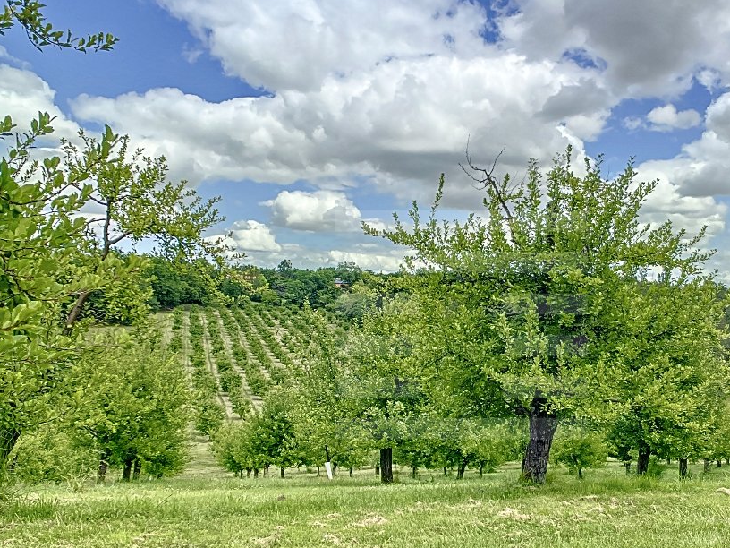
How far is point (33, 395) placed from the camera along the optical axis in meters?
15.6

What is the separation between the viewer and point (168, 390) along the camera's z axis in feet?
126

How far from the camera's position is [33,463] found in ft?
64.3

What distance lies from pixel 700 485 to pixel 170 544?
1756 centimetres

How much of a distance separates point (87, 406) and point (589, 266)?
601 inches

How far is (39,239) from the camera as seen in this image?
12.8 ft

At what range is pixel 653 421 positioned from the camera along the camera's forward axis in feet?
84.4

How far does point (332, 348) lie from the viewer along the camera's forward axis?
30362 mm

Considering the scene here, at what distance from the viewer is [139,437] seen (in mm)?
37876

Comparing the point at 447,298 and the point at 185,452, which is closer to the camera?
the point at 447,298

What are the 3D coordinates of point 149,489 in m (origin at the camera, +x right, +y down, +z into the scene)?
(-9.46, 9.94, 26.83)

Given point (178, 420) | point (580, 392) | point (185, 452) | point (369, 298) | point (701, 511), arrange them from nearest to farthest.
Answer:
point (701, 511) < point (580, 392) < point (369, 298) < point (178, 420) < point (185, 452)

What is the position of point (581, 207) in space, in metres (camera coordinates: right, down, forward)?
(7.34, -2.20, 18.04)

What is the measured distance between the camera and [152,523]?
1302 centimetres

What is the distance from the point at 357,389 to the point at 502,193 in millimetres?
10934

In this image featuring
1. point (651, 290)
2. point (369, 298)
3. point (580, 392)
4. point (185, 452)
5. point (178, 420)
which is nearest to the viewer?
point (580, 392)

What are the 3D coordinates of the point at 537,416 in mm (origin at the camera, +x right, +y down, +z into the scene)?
(5965, 4925, 18120)

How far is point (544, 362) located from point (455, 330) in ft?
9.95

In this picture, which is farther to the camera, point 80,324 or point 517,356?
point 517,356

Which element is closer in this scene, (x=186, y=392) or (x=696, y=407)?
(x=696, y=407)

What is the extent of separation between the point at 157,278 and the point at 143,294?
0.91 m

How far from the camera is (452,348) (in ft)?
58.6

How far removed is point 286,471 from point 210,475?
9.47 m
